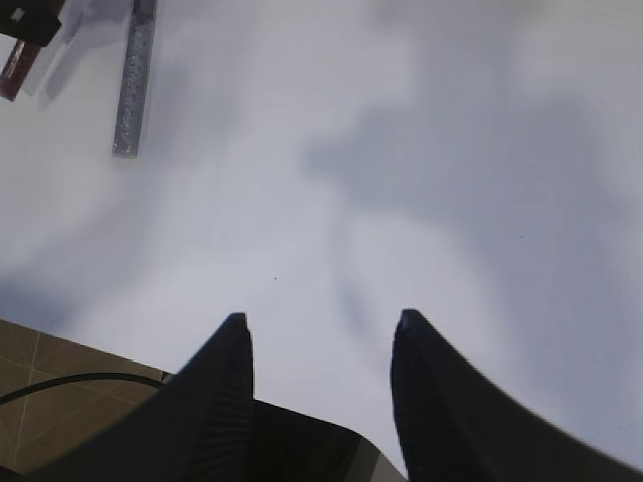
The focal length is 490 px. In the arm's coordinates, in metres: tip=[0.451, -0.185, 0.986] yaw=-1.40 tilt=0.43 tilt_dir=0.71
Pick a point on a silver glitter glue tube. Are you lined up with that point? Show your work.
Silver glitter glue tube: at (134, 75)
Spot straight below the gripper: (386, 242)
Error right in the image ≈ -0.179 m
Error up in the image ≈ 0.116 m
Image right, in the arm's axes = (cos(yaw), sin(yaw)) = (cos(-1.40), sin(-1.40)) = (0.170, -0.985)
Image up, in the arm's axes = (-sin(yaw), cos(yaw)) = (0.985, 0.170)
Move = error right * image right + error up * image up = -0.179 * (0.170, -0.985) + 0.116 * (0.985, 0.170) = (0.084, 0.196) m
Target = tip + move = (0.451, -0.185) + (0.084, 0.196) = (0.535, 0.011) m
Length of the move = sqrt(0.084^2 + 0.196^2) = 0.213 m
Lined up (within 0.02 m)? 0.213 >= 0.02, so no
